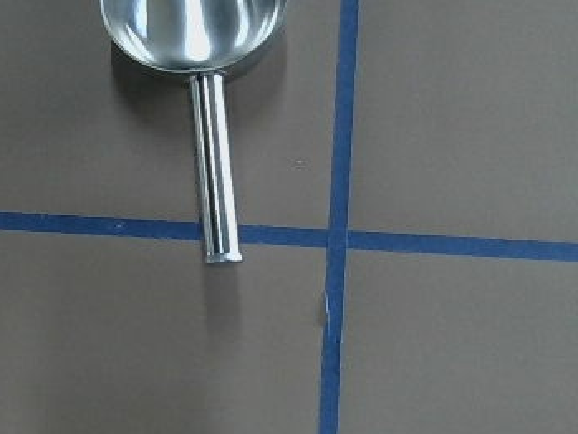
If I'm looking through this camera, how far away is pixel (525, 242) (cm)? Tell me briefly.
41.7 centimeters or so.
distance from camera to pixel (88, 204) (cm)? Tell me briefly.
Depth: 41.2 centimeters.
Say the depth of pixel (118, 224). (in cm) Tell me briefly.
Somewhere near 41.2 centimeters.
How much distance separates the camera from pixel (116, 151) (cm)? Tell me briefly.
Approximately 41.5 centimeters.
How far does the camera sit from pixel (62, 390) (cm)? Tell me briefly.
40.3 centimeters, roughly.
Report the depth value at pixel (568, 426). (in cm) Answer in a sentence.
It's roughly 41.0 centimeters from the lens.
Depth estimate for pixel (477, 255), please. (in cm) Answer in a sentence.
The camera is 41.6 centimeters from pixel (477, 255).
